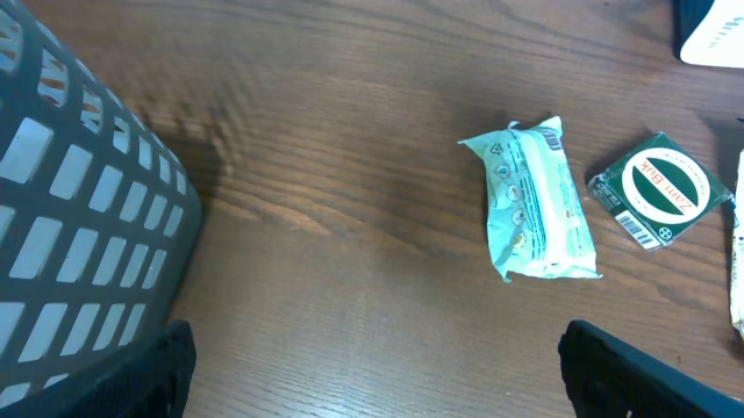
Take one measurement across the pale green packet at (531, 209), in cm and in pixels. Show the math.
Actual size ≈ 11.1 cm
Edges: (509, 125), (549, 278)
Size in the image = √((549 - 509)² + (278 - 125)²) = 158 px
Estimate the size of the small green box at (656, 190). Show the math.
Actual size ≈ 6.5 cm
Edges: (617, 221), (695, 162)
Size in the image = √((695 - 617)² + (221 - 162)²) = 98 px
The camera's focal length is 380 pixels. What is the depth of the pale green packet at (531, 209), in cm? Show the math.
Depth = focal length · actual size / size in the image = 380 · 11.1 / 158 = 26.7 cm
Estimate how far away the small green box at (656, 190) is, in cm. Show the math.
Depth = focal length · actual size / size in the image = 380 · 6.5 / 98 = 25.2 cm
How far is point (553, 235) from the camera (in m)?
0.25
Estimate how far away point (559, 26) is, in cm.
33.5
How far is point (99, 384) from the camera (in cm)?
6.9
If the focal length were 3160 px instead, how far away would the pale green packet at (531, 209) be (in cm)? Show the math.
Depth = focal length · actual size / size in the image = 3160 · 11.1 / 158 = 222.0 cm
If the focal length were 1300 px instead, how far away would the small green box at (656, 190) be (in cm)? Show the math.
Depth = focal length · actual size / size in the image = 1300 · 6.5 / 98 = 86.2 cm
